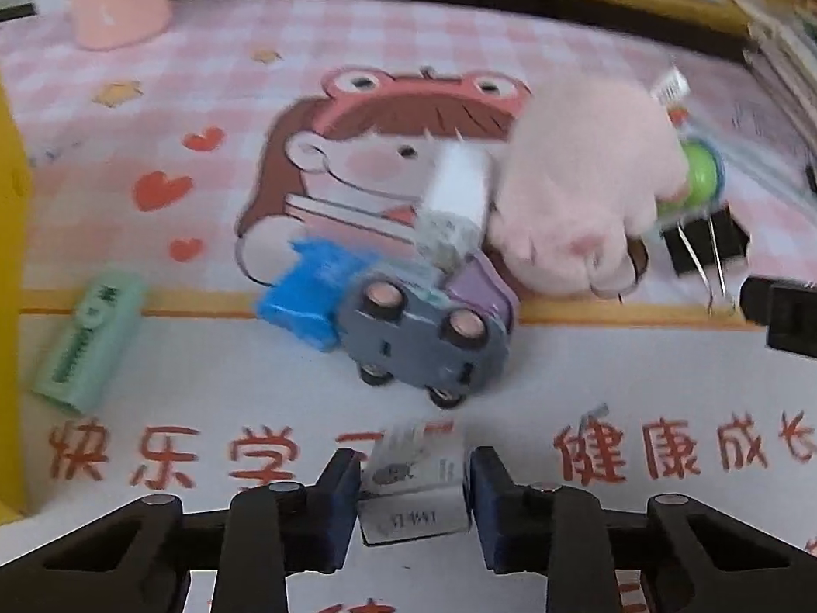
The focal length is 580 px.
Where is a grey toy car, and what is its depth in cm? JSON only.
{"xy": [433, 337], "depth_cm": 20.1}
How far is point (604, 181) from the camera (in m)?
0.230
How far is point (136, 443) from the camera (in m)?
0.203
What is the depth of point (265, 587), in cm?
6.9
